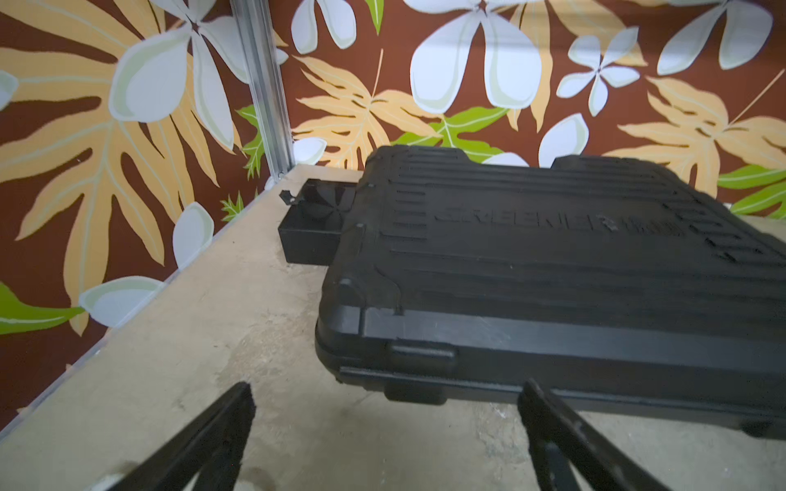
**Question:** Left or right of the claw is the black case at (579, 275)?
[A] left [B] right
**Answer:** [B] right

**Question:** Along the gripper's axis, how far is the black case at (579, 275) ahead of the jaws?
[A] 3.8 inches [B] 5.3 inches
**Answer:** [A] 3.8 inches

